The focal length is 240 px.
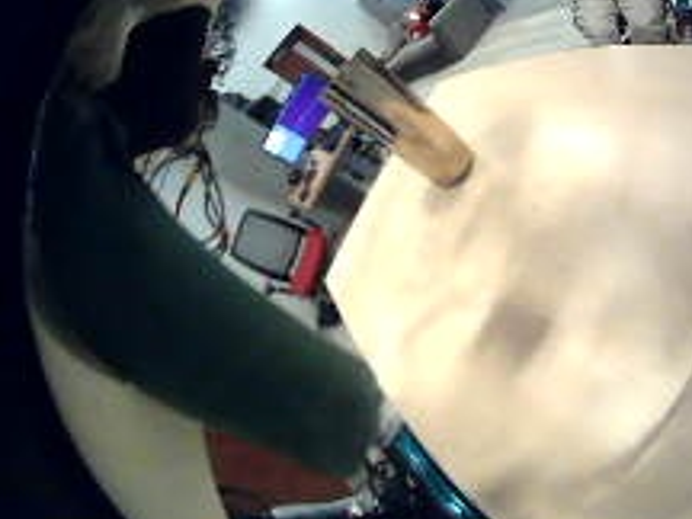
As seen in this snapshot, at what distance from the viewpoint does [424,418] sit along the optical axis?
0.32 metres

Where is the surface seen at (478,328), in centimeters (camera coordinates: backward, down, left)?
(-27.8, 9.6, -16.5)

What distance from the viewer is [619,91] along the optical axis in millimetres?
132

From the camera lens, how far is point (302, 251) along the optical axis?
2178 mm

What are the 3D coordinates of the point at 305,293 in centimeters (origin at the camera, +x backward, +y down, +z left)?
(-196.0, 25.5, 31.3)

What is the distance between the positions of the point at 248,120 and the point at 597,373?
2.87m

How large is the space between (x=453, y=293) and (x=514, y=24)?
3057 mm

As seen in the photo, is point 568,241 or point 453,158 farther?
point 453,158

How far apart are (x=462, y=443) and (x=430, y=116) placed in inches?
19.02

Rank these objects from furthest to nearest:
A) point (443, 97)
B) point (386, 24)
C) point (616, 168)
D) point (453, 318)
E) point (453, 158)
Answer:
1. point (386, 24)
2. point (443, 97)
3. point (453, 158)
4. point (453, 318)
5. point (616, 168)

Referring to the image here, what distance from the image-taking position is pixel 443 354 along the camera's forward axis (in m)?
0.32

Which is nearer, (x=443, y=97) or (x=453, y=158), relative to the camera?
(x=453, y=158)

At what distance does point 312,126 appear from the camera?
1949mm

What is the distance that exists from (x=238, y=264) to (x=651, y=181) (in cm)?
245.4

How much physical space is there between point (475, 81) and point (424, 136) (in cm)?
34.7

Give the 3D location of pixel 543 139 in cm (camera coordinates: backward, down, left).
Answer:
(-25.0, -18.8, -28.4)

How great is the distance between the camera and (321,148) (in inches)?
68.08

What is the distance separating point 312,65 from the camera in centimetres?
341.9

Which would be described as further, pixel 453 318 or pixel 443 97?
pixel 443 97

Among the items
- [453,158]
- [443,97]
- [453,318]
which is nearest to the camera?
[453,318]

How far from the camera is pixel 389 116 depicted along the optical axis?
32.0cm

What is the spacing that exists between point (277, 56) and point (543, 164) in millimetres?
4486

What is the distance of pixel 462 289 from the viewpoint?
32.0cm
